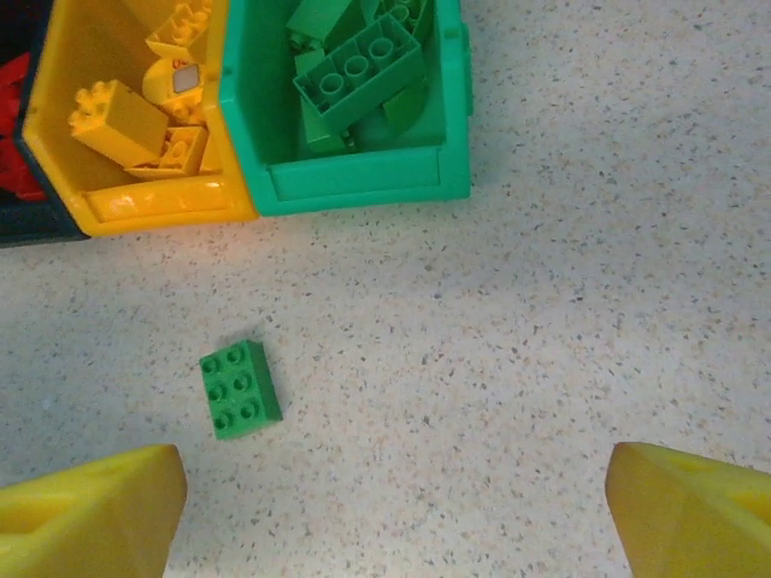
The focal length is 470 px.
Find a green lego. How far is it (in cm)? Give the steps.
Position in the image: (236, 373)
Endpoints: (227, 348), (250, 431)
Apparent span = √((250 − 227)² + (431 − 348)²) = 86 px
True span ≈ 4.7 cm
Distance from the camera = focal length × true span / apparent span = 470 × 4.7 / 86 = 25.7 cm
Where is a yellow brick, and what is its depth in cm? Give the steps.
Position in the image: (113, 121)
Endpoints: (102, 153), (136, 93)
Apparent span = √((136 − 102)² + (153 − 93)²) = 69 px
True span ≈ 4.2 cm
Distance from the camera = focal length × true span / apparent span = 470 × 4.2 / 69 = 28.6 cm
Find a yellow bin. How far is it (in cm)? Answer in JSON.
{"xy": [98, 42], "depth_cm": 30.1}
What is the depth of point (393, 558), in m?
0.236
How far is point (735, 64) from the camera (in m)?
0.258
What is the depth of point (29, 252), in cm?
34.9
